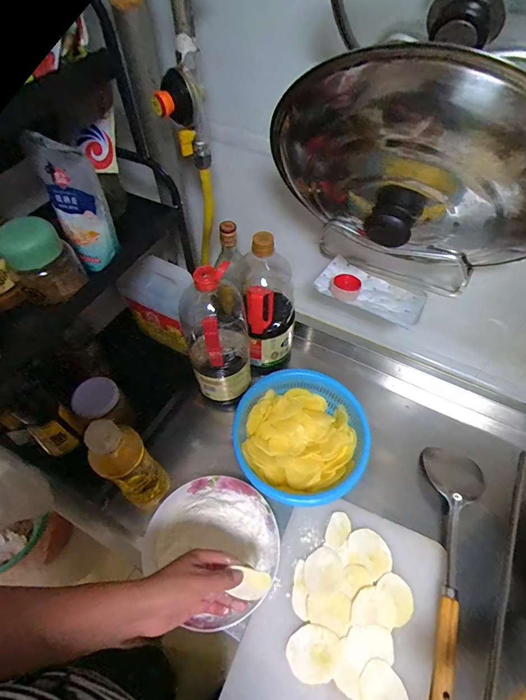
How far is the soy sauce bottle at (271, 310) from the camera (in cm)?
65.9
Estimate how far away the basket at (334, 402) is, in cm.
61.4
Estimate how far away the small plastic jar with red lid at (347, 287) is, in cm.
56.2
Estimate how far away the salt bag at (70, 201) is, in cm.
44.0
